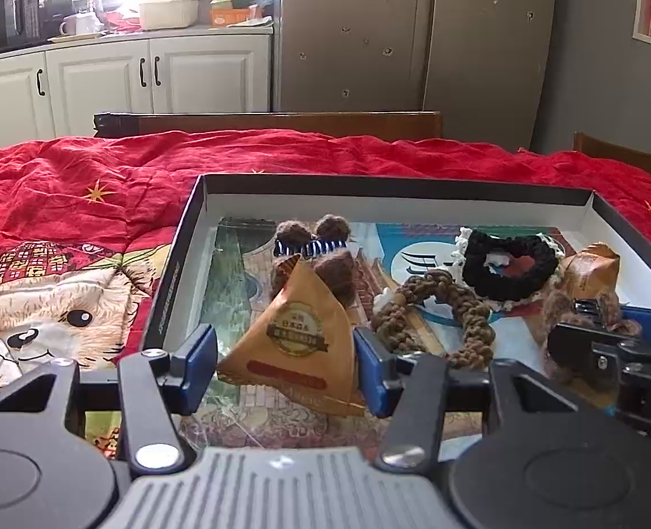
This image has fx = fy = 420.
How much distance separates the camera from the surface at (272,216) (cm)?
In this image, the depth of the surface at (272,216) is roughly 27.6 centimetres.

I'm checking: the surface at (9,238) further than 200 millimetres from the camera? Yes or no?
Yes.

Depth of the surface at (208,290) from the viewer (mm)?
The surface at (208,290) has a depth from the camera of 221 millimetres.

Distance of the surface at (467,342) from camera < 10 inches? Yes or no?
Yes.

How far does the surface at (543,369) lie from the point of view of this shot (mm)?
From the viewpoint of this photo, the surface at (543,369) is 192 millimetres away.

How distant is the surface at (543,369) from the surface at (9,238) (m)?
Straight-line distance, the surface at (9,238) to the surface at (543,369): 0.351 metres.

